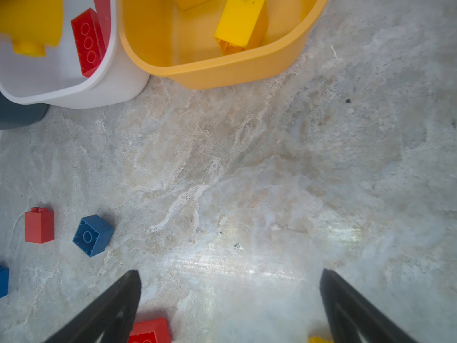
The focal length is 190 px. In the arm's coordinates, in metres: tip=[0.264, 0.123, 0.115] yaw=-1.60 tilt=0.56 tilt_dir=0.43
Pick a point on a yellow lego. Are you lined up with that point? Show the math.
Yellow lego: pixel (242, 27)
Where the gripper would land: (257, 227)
Error right in the image ≈ -0.006 m
Error up in the image ≈ 0.165 m
Image right, in the arm's axes = (cos(yaw), sin(yaw)) = (cos(-1.60), sin(-1.60)) = (-0.029, -1.000)
Image up, in the arm's axes = (-sin(yaw), cos(yaw)) = (1.000, -0.029)
Move = error right × image right + error up × image up = -0.006 × (-0.029, -1.000) + 0.165 × (1.000, -0.029) = (0.165, 0.001) m
Goal = tip + move = (0.264, 0.123) + (0.165, 0.001) = (0.429, 0.124) m
Length of the move = √(0.165² + 0.001²) = 0.165 m
Lined up (within 0.02 m)? 0.165 ≥ 0.02, so no
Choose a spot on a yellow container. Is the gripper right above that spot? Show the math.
Yellow container: pixel (169, 44)
Where the gripper would land: (257, 227)
Error right in the image ≈ -0.091 m
Error up in the image ≈ 0.181 m
Image right, in the arm's axes = (cos(yaw), sin(yaw)) = (cos(-1.60), sin(-1.60)) = (-0.029, -1.000)
Image up, in the arm's axes = (-sin(yaw), cos(yaw)) = (1.000, -0.029)
Move = error right × image right + error up × image up = -0.091 × (-0.029, -1.000) + 0.181 × (1.000, -0.029) = (0.184, 0.086) m
Goal = tip + move = (0.264, 0.123) + (0.184, 0.086) = (0.448, 0.209) m
Length of the move = √(0.184² + 0.086²) = 0.203 m
Lined up (within 0.02 m)? 0.203 ≥ 0.02, so no
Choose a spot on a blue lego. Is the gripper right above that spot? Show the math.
Blue lego: pixel (93, 235)
Where the gripper would land: (257, 227)
Error right in the image ≈ -0.190 m
Error up in the image ≈ -0.016 m
Image right, in the arm's axes = (cos(yaw), sin(yaw)) = (cos(-1.60), sin(-1.60)) = (-0.029, -1.000)
Image up, in the arm's axes = (-sin(yaw), cos(yaw)) = (1.000, -0.029)
Move = error right × image right + error up × image up = -0.190 × (-0.029, -1.000) + (-0.016) × (1.000, -0.029) = (-0.010, 0.190) m
Goal = tip + move = (0.264, 0.123) + (-0.010, 0.190) = (0.254, 0.313) m
Length of the move = √((-0.010)² + 0.190²) = 0.190 m
Lined up (within 0.02 m)? 0.190 ≥ 0.02, so no
